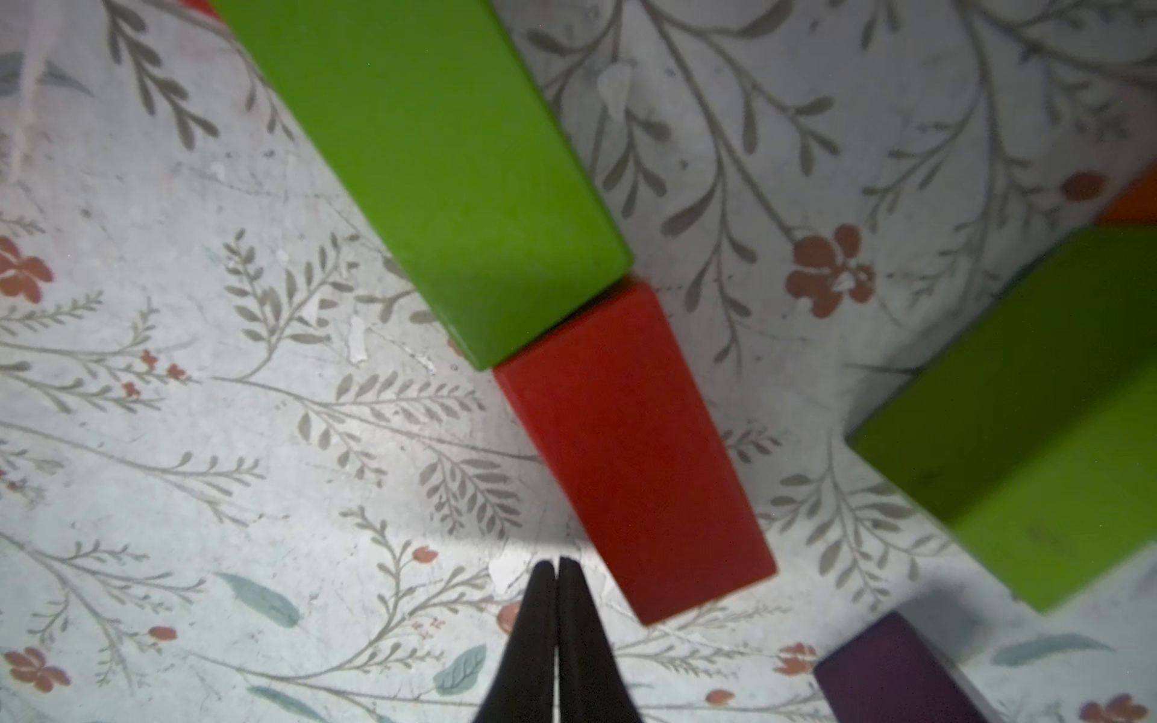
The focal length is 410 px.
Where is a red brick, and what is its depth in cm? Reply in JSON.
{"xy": [631, 450], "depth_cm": 6.9}
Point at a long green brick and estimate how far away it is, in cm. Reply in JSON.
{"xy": [450, 175], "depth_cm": 5.5}
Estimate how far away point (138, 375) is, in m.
0.097
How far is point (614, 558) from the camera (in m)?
0.076
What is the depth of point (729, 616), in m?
0.114
